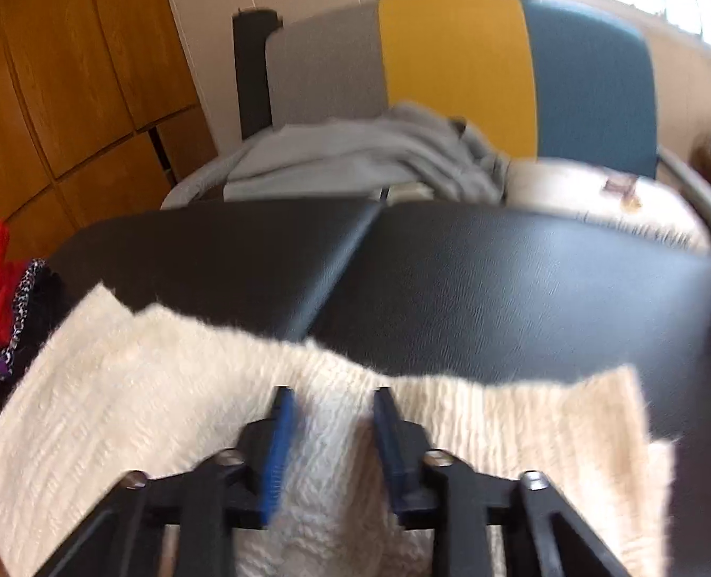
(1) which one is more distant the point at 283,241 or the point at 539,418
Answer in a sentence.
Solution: Of the point at 283,241 and the point at 539,418, the more distant from the viewpoint is the point at 283,241.
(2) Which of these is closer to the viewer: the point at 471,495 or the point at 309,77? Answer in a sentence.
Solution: The nearer to the camera, of the point at 471,495 and the point at 309,77, is the point at 471,495.
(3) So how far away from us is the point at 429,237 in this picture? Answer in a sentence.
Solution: The point at 429,237 has a depth from the camera of 293mm.
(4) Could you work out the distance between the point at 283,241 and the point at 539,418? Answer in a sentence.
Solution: In the real scene, the point at 283,241 and the point at 539,418 are separated by 288mm, point to point.
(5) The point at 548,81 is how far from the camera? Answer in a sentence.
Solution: The estimated depth of the point at 548,81 from the camera is 550mm.
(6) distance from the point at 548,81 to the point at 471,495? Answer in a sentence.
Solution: The distance separating the point at 548,81 and the point at 471,495 is roughly 854mm.
